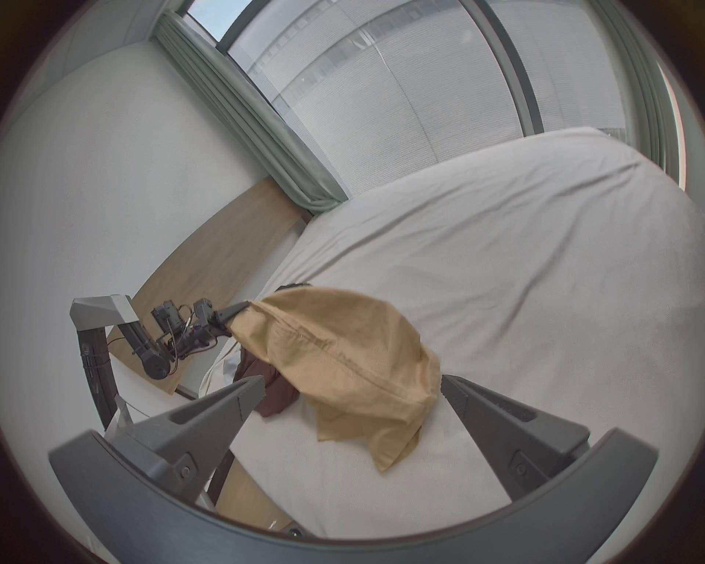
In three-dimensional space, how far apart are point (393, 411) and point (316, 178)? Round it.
1.36 m.
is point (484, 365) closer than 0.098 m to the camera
No.
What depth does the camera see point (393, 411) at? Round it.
0.20 m.
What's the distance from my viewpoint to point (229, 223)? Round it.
0.96 m.
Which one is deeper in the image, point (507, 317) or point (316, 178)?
Point (316, 178).
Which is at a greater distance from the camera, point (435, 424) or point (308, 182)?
Point (308, 182).
